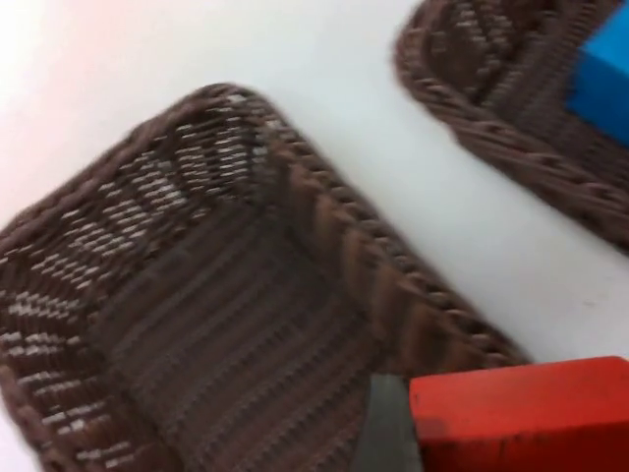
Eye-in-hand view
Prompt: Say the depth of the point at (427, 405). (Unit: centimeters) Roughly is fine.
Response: About 12 cm.

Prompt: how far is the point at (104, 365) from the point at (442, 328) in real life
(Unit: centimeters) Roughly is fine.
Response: About 18 cm.

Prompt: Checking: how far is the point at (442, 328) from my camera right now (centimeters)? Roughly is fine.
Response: About 27 cm.

